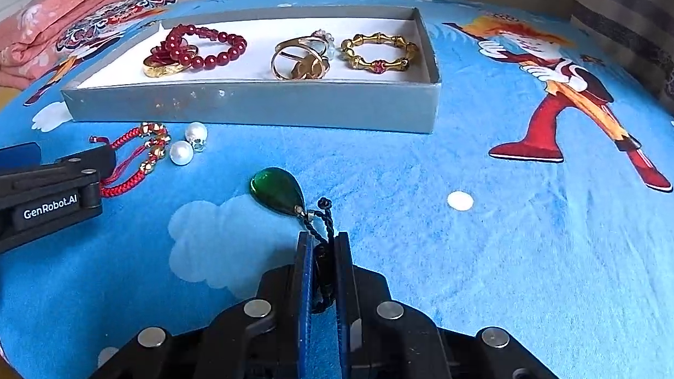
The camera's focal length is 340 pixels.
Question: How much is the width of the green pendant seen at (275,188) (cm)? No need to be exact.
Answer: ~2 centimeters

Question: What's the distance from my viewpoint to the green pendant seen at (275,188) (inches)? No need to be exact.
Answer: ~6 inches

